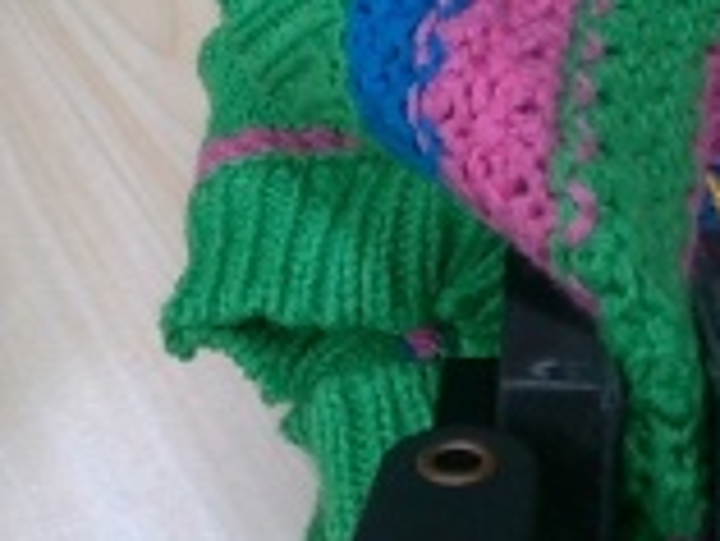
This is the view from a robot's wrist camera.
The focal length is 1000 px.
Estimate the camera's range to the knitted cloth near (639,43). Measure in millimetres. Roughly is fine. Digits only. 89
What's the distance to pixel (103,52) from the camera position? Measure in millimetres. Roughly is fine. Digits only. 280
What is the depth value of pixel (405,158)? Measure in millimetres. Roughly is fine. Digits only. 95
